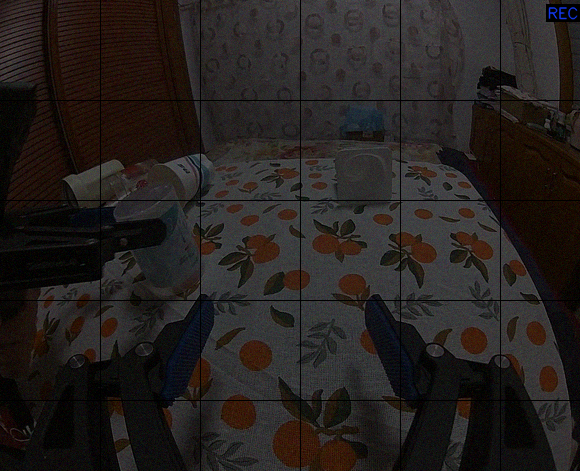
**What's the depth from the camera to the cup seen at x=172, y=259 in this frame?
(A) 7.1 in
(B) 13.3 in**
A

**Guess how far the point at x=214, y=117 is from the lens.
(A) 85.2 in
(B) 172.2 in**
A

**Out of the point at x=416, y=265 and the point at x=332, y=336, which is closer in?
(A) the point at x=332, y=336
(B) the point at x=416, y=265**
A

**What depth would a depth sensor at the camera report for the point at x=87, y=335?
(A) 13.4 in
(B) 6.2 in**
B

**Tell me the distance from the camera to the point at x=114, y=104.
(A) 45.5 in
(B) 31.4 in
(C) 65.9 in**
B

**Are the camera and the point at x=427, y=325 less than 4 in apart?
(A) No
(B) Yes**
A

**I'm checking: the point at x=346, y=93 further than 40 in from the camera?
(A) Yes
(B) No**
A

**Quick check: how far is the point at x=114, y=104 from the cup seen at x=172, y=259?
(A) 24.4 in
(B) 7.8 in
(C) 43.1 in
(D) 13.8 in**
C

